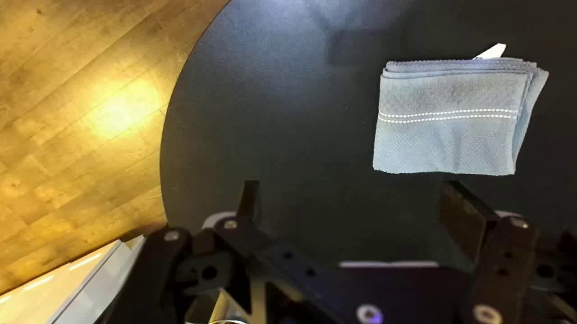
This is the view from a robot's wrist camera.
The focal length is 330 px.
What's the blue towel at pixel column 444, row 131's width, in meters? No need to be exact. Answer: About 0.21 meters across.
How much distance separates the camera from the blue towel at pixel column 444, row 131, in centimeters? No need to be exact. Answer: Around 50 centimeters.
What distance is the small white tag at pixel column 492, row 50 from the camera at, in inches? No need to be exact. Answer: The small white tag at pixel column 492, row 50 sits about 18 inches away.
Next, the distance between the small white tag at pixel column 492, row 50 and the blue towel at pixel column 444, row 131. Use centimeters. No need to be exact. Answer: My estimate is 13 centimeters.
